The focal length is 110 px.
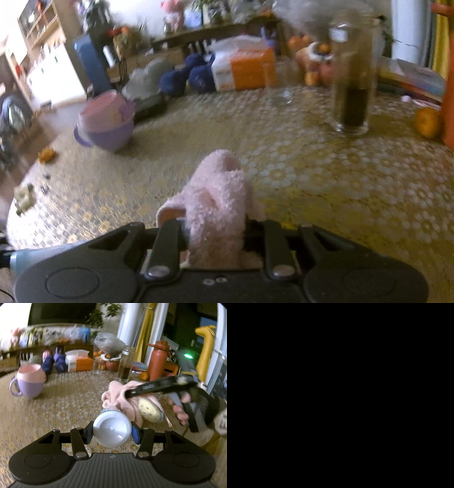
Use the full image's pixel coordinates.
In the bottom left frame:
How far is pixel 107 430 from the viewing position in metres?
0.117

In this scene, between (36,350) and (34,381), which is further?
(36,350)

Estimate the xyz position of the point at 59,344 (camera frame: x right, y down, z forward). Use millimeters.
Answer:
(-817, -827, 1347)

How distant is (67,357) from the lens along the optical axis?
1.589 ft

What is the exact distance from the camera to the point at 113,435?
117 millimetres

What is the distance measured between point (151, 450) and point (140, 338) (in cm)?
174.8

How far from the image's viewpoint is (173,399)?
0.686 ft

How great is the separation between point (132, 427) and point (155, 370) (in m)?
0.545

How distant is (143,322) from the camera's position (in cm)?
132.6

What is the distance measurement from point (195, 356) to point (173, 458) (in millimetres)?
3349

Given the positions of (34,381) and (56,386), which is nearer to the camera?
(34,381)

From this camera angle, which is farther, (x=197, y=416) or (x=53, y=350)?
(x=53, y=350)

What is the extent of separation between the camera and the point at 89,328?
152.5 centimetres

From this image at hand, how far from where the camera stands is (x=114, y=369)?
0.607 m

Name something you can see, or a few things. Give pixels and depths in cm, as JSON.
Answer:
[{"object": "white container", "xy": [112, 429], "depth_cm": 11.7}]

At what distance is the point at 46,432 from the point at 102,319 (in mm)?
1884

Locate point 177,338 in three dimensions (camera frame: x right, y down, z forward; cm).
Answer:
(158.9, -142.9, 193.8)

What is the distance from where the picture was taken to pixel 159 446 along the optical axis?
23.6 centimetres
